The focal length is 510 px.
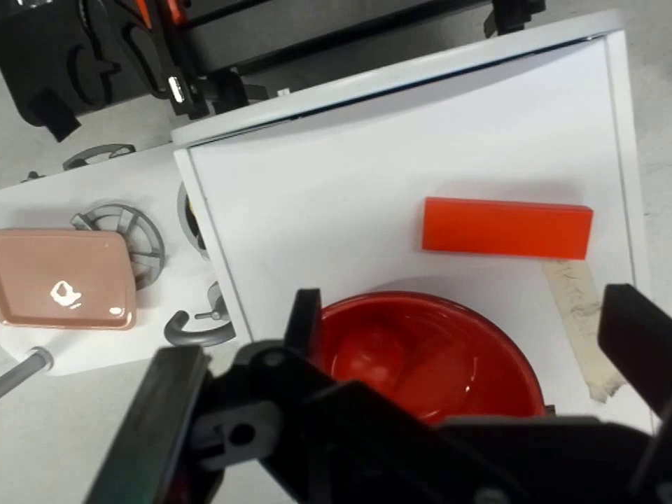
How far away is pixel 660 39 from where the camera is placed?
3.173 ft

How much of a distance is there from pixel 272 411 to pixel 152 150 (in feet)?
2.224

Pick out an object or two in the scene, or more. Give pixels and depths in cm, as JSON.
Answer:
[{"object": "orange-red block", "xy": [507, 228], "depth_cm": 28.4}, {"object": "white counter", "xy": [316, 204], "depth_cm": 31.1}, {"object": "rounded shiny red bell pepper", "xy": [372, 353], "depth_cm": 29.7}, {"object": "pink tray", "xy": [57, 279], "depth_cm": 76.9}, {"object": "glossy red bowl", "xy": [484, 351], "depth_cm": 28.6}]

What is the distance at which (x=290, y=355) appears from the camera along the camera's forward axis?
11.7cm

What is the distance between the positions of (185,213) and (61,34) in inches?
12.68

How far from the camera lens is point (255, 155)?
0.309m

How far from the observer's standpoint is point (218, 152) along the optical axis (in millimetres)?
311

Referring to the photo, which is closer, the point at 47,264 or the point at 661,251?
the point at 47,264

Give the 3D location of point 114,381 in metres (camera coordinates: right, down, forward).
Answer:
(-0.579, 0.340, 1.393)

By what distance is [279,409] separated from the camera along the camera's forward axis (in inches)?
4.23

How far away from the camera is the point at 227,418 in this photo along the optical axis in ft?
0.369

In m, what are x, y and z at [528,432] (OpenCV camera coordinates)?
(0.035, 0.033, 0.091)

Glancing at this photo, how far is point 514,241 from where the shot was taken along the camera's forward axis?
0.285 metres

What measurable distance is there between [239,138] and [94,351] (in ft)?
2.122

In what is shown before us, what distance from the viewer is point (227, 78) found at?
0.448 meters

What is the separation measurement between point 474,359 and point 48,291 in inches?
26.97

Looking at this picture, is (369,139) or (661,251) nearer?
(369,139)

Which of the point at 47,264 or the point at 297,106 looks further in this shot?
the point at 47,264
